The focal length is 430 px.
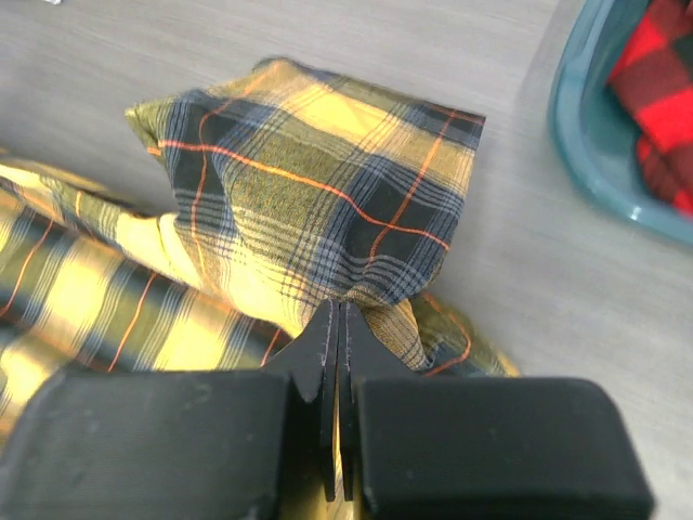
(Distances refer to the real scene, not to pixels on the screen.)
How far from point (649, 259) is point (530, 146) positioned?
4.96 inches

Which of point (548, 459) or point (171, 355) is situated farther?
point (171, 355)

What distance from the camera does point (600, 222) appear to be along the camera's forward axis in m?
0.33

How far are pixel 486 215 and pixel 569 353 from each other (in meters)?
0.12

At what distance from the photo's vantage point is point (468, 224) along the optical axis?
13.75 inches

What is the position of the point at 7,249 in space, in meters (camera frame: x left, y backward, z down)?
(0.338, -0.415, -0.010)

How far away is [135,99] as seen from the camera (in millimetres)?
429

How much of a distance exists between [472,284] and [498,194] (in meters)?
0.08

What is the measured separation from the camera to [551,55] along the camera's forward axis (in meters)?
0.36

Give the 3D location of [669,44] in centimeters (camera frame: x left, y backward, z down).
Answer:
(-22.1, -28.9, -14.7)

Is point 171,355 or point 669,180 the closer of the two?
point 669,180

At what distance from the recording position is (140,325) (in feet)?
1.23

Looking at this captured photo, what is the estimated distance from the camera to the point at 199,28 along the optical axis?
16.99 inches

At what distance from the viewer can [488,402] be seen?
0.108 ft

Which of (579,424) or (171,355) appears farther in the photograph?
(171,355)

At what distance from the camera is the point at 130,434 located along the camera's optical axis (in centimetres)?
3.1

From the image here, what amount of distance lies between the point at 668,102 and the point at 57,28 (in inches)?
23.04

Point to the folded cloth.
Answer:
[325,184]
